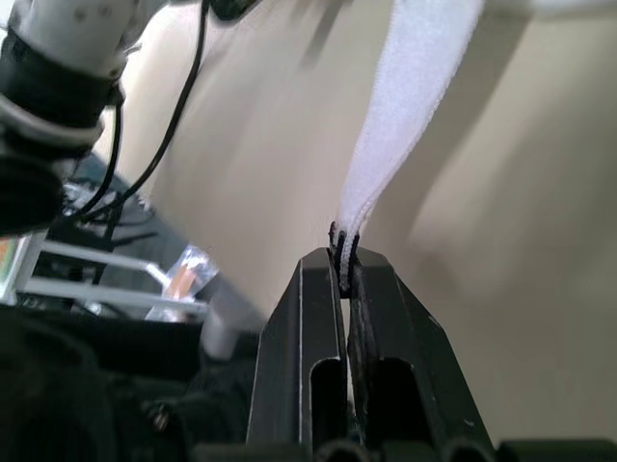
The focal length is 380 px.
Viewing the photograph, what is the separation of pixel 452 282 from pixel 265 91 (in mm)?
140

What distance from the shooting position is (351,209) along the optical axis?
0.094 metres

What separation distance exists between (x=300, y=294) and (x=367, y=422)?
2.6 centimetres

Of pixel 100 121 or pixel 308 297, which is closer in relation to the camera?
pixel 308 297

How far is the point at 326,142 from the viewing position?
14.5cm

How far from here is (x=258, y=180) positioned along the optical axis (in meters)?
0.174

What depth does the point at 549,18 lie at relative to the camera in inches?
3.66

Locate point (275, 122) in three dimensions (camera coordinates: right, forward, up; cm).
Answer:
(-1.6, 17.6, 5.3)

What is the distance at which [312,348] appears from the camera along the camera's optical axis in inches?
2.49

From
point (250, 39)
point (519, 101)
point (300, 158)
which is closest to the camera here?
point (519, 101)

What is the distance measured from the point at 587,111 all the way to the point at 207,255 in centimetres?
16.5

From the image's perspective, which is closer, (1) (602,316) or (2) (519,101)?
(1) (602,316)

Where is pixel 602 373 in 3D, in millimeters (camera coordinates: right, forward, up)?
(56, 70, -26)

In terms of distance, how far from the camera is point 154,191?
0.274m

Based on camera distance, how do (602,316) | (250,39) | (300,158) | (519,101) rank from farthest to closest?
(250,39) → (300,158) → (519,101) → (602,316)

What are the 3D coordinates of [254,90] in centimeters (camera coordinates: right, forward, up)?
(-2.8, 19.9, 7.7)

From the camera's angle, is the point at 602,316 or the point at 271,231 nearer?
the point at 602,316

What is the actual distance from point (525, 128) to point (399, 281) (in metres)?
0.049

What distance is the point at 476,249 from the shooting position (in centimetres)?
9.2

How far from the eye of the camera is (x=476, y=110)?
0.329 ft

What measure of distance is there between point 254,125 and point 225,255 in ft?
0.220

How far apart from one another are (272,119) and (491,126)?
0.108 meters

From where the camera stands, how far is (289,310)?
73 millimetres
